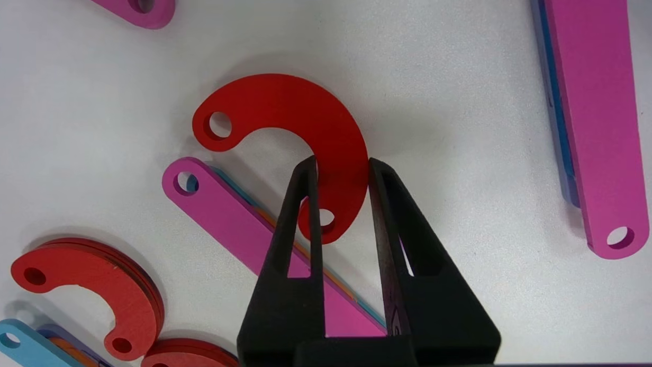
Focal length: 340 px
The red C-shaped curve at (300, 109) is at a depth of 4.6 inches.
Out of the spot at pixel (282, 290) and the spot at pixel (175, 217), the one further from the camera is the spot at pixel (175, 217).
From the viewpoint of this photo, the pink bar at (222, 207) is 5.1 inches away.
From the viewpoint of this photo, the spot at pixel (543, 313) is 6.1 inches away.
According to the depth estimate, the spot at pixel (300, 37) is 4.6 inches from the camera.
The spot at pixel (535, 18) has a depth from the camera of 4.5 inches.
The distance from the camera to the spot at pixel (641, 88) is 4.8 inches.
